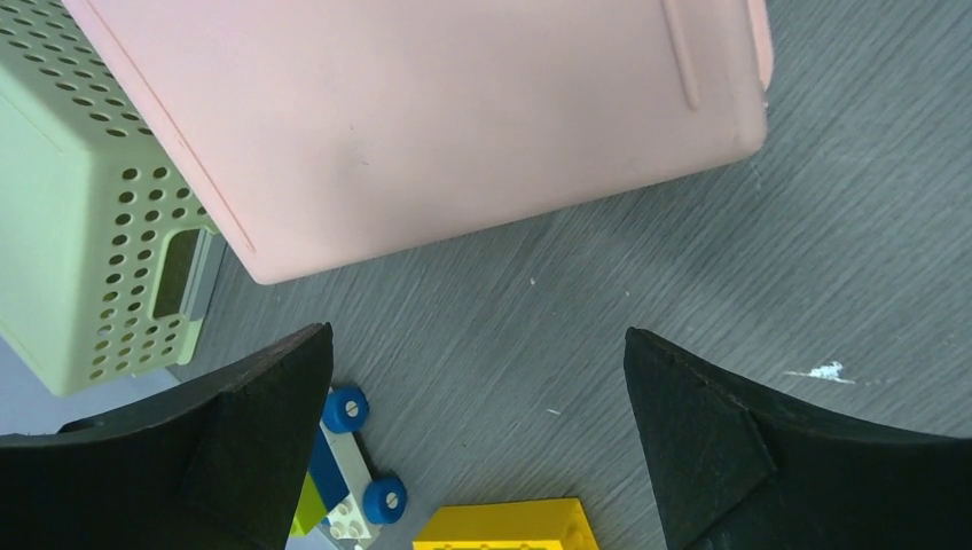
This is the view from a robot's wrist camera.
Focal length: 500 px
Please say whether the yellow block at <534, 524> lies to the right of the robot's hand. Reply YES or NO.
YES
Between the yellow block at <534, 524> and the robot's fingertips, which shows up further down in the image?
the yellow block at <534, 524>
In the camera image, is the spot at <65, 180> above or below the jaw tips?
above
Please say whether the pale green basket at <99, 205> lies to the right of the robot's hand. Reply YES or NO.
NO
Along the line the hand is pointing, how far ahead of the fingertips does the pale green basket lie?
about 11.2cm
